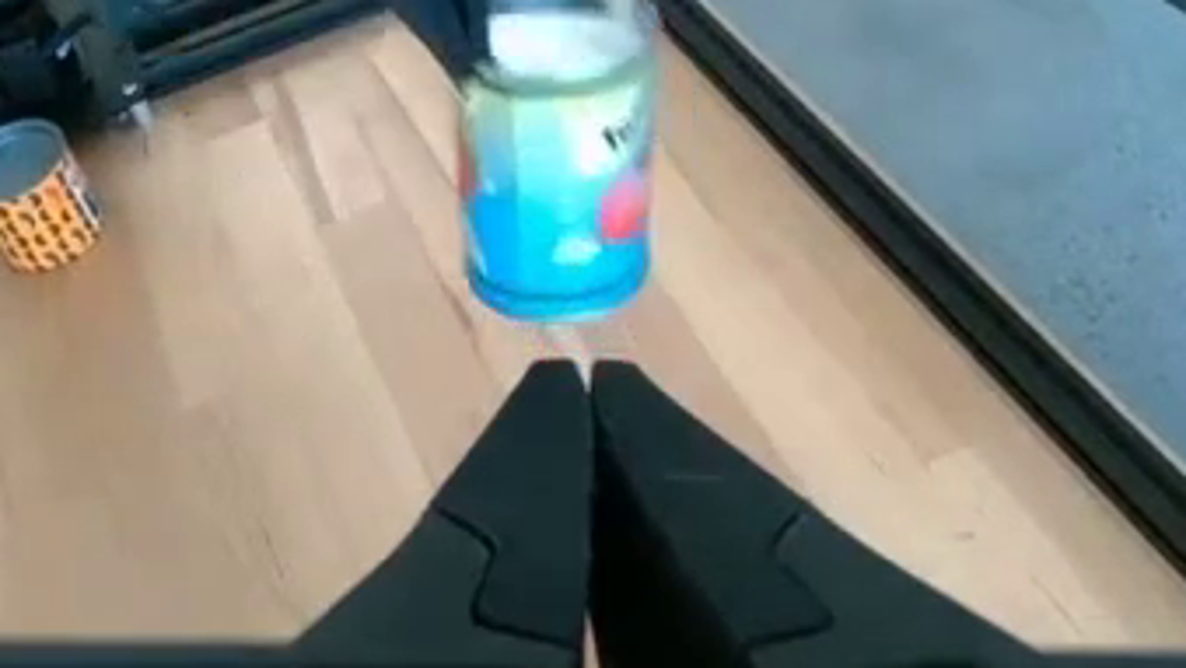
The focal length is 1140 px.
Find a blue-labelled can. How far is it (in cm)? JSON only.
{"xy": [558, 99], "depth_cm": 34.7}
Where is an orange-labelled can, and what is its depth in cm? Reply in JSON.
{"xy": [22, 183], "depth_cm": 61.1}
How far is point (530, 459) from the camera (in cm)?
8.2
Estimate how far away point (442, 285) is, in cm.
58.6
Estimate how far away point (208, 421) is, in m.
0.551
